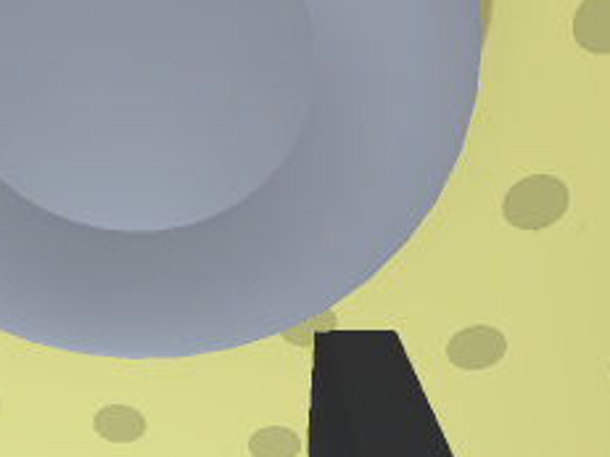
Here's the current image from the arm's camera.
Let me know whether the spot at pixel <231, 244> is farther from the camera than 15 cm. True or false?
true

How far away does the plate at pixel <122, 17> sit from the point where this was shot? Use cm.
18.5 cm

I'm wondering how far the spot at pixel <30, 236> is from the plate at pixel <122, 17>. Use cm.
7.4 cm

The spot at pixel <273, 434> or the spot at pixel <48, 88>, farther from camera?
the spot at pixel <273, 434>

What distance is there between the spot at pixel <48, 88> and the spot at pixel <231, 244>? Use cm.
7.0 cm

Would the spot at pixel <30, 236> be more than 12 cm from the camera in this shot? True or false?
true

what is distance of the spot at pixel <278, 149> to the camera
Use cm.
21.0 cm

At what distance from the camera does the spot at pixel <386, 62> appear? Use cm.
19.2 cm

